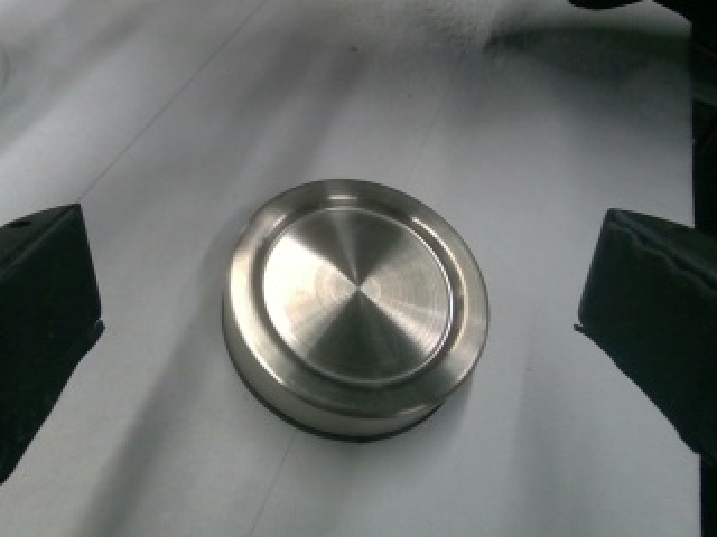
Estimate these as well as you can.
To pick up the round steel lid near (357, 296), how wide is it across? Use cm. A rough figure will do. Around 7 cm, I'd say.
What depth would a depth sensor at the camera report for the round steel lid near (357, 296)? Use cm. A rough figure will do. 13 cm from the camera.
